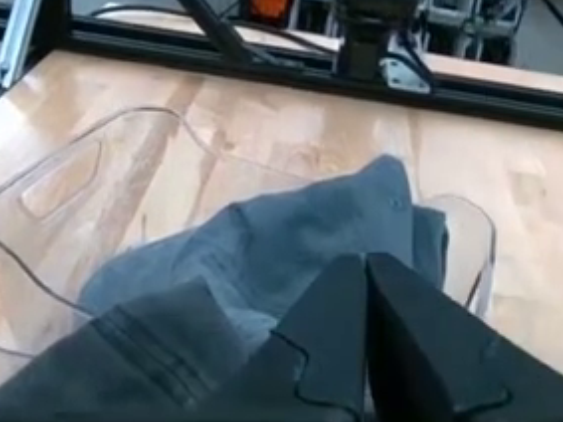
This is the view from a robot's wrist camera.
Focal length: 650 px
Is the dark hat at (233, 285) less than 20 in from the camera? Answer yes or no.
Yes.
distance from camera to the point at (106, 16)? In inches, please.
About 32.8 in.
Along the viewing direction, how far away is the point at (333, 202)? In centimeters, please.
About 34.2 cm.
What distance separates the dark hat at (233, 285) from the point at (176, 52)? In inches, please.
About 18.6 in.
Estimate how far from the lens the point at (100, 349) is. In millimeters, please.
About 237 mm.
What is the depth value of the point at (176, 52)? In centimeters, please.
About 73.8 cm.
